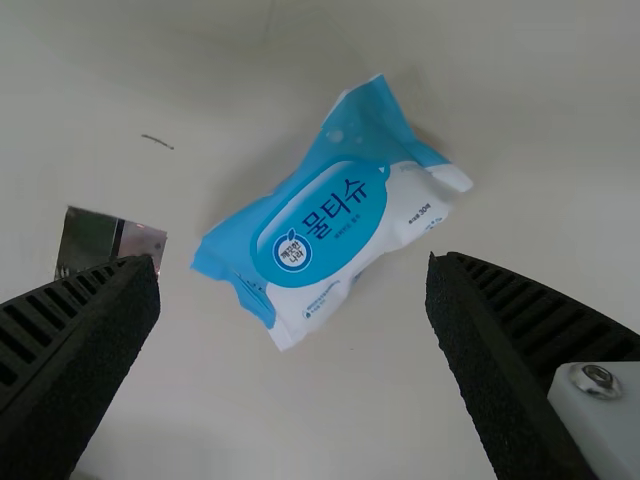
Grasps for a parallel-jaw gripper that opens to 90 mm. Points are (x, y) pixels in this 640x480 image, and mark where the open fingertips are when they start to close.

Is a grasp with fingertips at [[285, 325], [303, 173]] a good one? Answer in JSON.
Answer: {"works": false, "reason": "too_narrow"}

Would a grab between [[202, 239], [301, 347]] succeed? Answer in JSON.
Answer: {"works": false, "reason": "off_balance"}

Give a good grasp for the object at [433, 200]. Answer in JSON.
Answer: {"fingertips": [[276, 167], [379, 280]]}

